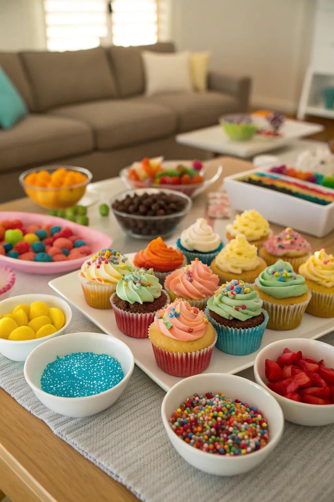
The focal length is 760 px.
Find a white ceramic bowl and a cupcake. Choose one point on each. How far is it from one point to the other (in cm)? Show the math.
White ceramic bowl: pixel (233, 393), depth ≈ 76.4 cm
Cupcake: pixel (182, 339), depth ≈ 80.4 cm
Offset across the image ≈ 7.1 cm
Depth offset = 80.4 - 76.4 = 4.0 cm
Straight-line distance = sqrt(offset across the image^2 + depth offset^2) = sqrt(7.1^2 + 4.0^2) = 8.1 cm
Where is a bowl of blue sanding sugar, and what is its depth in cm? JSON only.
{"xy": [79, 372], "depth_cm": 79.6}
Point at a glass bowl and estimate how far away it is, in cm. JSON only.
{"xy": [150, 221], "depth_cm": 113.3}
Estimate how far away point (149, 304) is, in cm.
88.2
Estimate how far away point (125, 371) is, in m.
0.799
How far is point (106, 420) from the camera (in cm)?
77.3
